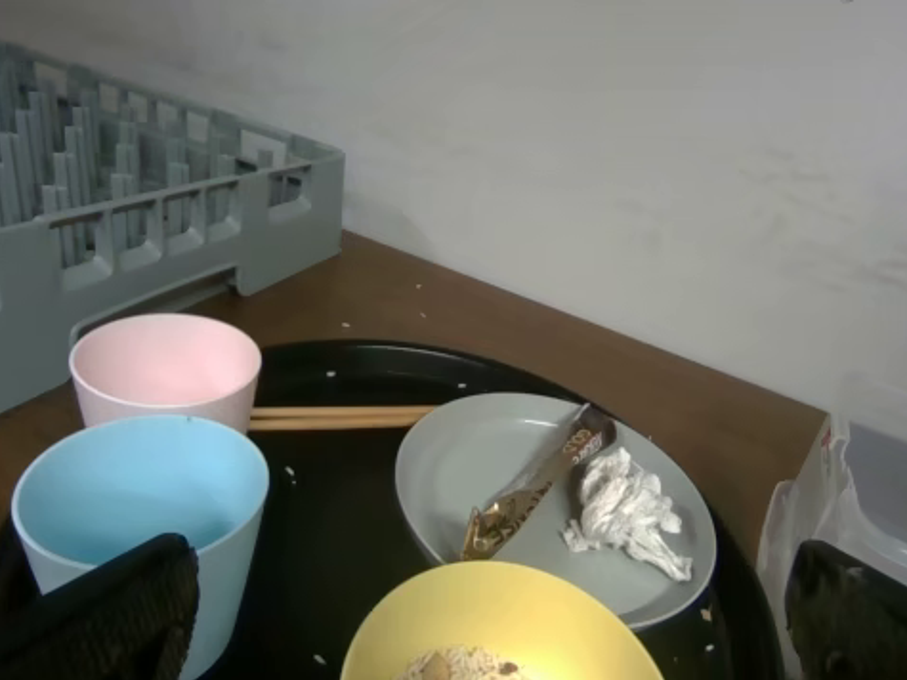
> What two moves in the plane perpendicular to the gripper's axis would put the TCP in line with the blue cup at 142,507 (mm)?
138 mm to the left, 90 mm down.
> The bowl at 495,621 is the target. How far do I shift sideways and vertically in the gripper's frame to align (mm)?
2 mm to the right, 145 mm down.
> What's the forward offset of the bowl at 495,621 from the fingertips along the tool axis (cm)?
11.7 cm.
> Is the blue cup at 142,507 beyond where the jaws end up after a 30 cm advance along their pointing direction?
No.
